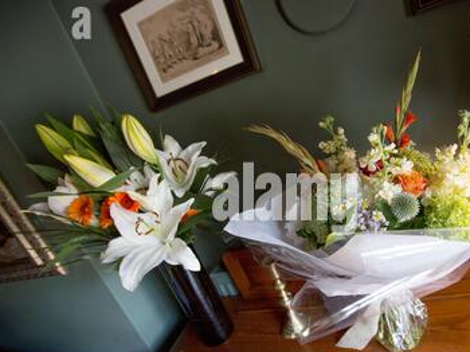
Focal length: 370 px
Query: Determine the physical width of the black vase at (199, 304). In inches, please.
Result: 3.4 inches
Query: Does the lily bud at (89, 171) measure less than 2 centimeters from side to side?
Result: No
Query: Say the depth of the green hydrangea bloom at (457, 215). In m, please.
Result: 0.539 meters
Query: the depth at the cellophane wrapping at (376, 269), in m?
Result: 0.584 meters
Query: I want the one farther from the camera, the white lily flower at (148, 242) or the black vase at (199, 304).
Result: The black vase
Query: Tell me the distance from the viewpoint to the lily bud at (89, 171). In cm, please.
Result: 66.3 centimeters
